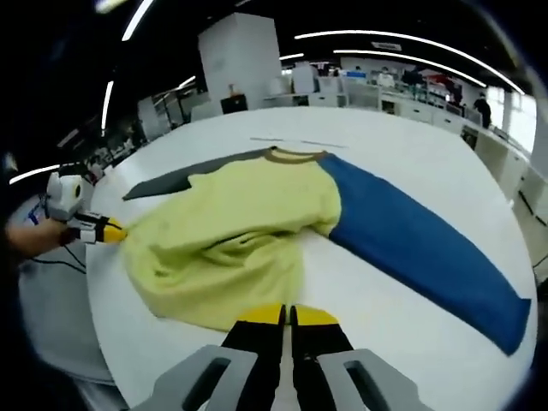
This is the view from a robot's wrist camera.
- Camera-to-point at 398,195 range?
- around 21.6 centimeters
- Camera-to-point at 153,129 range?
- around 372.5 centimeters
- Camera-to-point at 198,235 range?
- around 17.5 centimeters
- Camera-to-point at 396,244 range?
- around 16.3 centimeters
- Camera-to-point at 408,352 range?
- around 9.0 centimeters
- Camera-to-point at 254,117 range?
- around 75.4 centimeters
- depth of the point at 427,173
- around 25.0 centimeters
